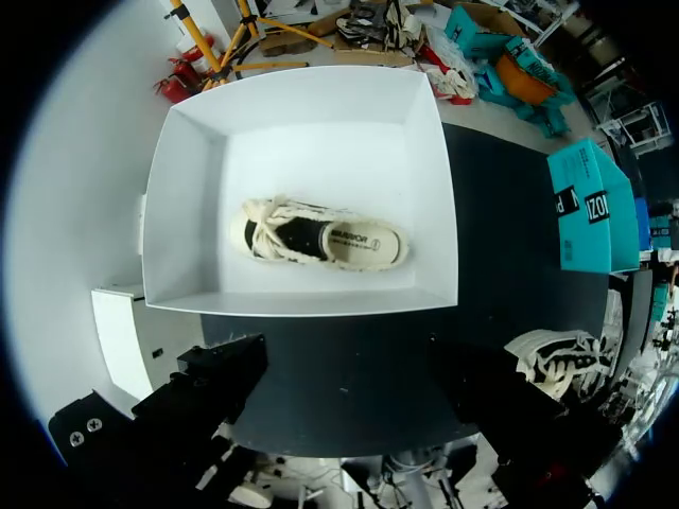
Estimate depth: the white open cardboard box near x=309, y=127.
340mm.
Could you estimate how far pixel x=250, y=220 is from the camera?
280mm.
What depth would a depth sensor at the camera report for pixel x=341, y=280?
343mm.
Give me the range from the camera to pixel x=233, y=105.
255mm.
How far into the scene is pixel x=395, y=252, counting from the camera?
304mm.
camera to pixel x=305, y=363 distance pls
343mm.
what is distance of pixel x=372, y=332 to the camera
344mm.
